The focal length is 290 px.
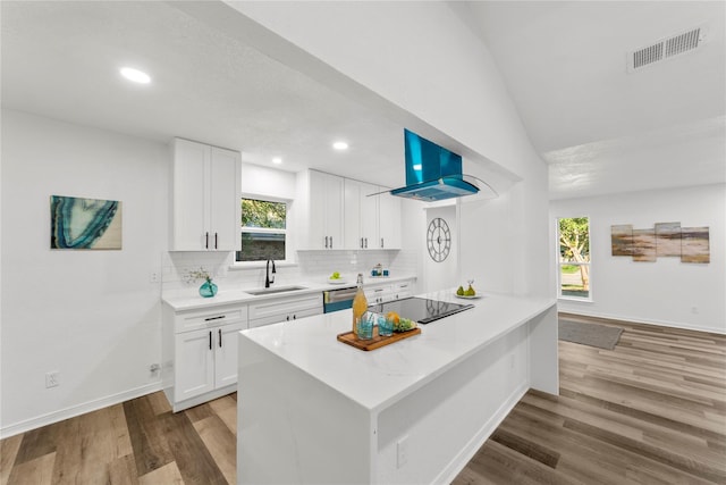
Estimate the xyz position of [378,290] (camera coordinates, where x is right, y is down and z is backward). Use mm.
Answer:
(235, 730, -4500)

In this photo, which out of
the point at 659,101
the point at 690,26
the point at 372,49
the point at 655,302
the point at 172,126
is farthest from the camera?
the point at 655,302

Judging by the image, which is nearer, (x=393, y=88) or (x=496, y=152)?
(x=393, y=88)

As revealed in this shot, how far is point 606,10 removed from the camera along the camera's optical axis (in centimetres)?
178

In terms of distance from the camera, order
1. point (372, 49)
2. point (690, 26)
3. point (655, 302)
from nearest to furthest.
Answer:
1. point (372, 49)
2. point (690, 26)
3. point (655, 302)

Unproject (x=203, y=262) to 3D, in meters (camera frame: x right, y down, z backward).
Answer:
(-1.75, 0.22, -3.22)

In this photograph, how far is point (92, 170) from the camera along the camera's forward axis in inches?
104

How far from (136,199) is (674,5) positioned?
425 cm

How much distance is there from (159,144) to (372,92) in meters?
2.78

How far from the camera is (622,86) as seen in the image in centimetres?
210

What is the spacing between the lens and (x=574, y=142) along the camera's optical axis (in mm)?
2602

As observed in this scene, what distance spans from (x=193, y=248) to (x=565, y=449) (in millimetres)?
3511

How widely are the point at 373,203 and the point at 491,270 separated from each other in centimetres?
242

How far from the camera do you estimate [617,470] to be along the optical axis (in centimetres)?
186

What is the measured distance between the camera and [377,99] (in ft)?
4.14

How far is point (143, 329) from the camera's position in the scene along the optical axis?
285 centimetres

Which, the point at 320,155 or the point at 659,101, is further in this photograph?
the point at 320,155

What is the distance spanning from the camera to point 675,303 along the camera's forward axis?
4.93 meters

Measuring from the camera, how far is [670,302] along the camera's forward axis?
4969 millimetres

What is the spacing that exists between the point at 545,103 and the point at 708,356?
4.06 m

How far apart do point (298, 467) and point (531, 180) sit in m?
2.92

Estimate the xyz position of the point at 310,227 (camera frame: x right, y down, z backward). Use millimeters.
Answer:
(-710, -199, -3953)

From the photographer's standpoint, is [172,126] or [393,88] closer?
[393,88]
